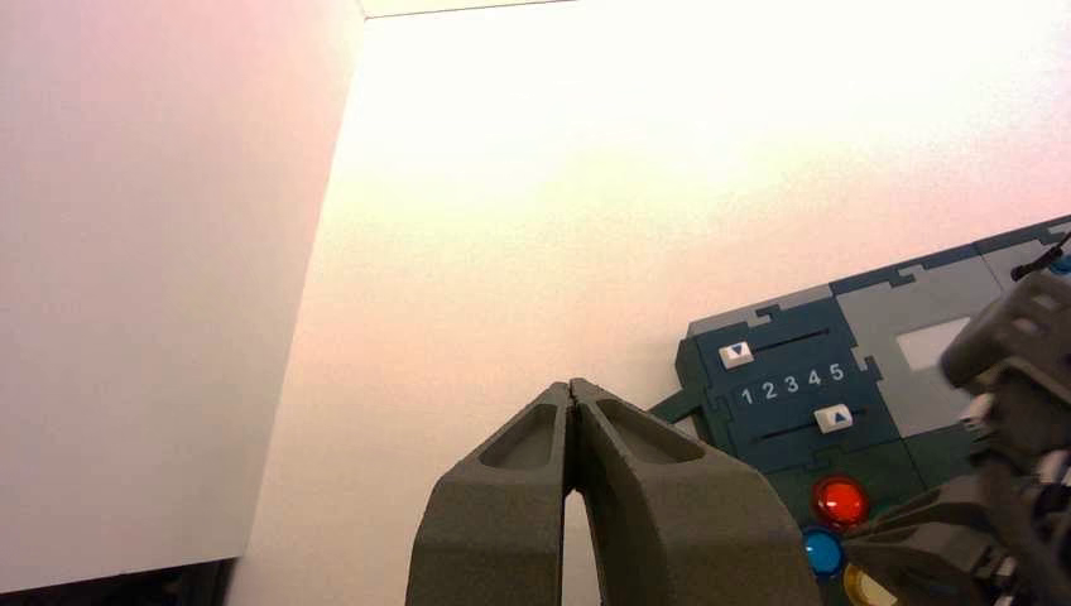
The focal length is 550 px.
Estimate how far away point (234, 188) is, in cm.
47.1
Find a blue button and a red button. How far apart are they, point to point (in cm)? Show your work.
Blue button: at (820, 539), depth ≈ 32.4 cm
Red button: at (841, 504), depth ≈ 32.8 cm
Offset in the image plane ≈ 2.5 cm
Depth offset = 32.8 − 32.4 = 0.4 cm
Total distance = √(offset in the image plane² + depth offset²) = √(2.5² + 0.4²) = 2.5 cm
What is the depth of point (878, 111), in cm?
50.9
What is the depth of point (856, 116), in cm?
51.1
